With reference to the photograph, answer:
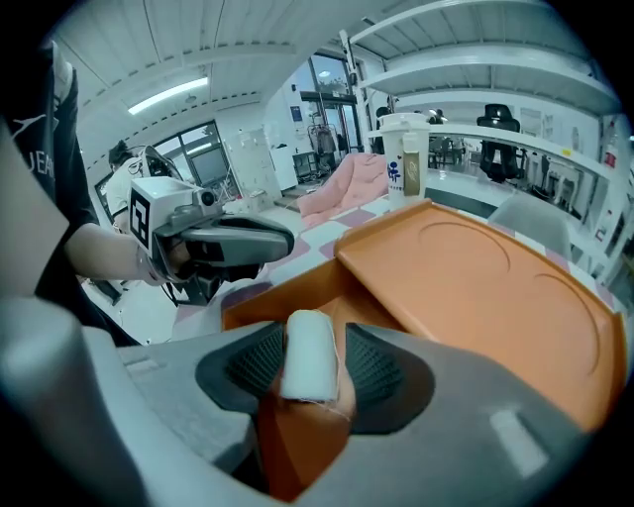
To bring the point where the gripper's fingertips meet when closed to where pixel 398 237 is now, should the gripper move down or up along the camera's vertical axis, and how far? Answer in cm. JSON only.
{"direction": "up", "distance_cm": 6.4}

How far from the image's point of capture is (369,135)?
1003 millimetres

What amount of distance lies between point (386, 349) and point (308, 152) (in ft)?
16.071

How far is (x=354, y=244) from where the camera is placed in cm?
12.8

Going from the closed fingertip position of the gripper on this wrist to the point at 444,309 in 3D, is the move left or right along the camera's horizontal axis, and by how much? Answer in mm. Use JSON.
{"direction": "right", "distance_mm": 78}

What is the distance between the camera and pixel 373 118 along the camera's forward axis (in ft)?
14.650

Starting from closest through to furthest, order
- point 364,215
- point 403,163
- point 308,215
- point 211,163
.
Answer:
point 403,163, point 364,215, point 308,215, point 211,163

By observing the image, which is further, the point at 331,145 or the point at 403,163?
the point at 331,145

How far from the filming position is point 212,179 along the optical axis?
313.6 cm

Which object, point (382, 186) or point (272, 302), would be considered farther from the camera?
point (382, 186)

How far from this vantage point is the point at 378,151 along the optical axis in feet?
5.759

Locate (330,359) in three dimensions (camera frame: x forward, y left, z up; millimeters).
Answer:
(88, -12, -75)

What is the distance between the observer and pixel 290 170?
3.534 meters

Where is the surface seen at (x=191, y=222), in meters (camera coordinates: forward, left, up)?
(0.130, 0.127, 0.028)

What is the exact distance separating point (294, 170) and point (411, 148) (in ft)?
12.977

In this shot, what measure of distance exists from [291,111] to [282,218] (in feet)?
10.534

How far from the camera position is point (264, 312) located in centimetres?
12.9

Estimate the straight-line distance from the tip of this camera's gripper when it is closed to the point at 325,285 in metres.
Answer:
0.044

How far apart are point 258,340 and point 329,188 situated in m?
1.380

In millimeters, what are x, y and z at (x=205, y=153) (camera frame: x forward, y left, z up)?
(2819, 2644, 2345)

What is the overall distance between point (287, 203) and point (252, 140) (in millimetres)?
1768

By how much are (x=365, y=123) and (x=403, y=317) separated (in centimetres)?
656.7

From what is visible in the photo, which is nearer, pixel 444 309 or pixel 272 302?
pixel 444 309

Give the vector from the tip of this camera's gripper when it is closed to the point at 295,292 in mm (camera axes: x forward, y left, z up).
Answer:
(27, 9, 13)

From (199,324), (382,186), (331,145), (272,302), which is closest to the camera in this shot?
(272,302)

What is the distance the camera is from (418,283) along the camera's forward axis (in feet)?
0.266

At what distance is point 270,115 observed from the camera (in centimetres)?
302.3
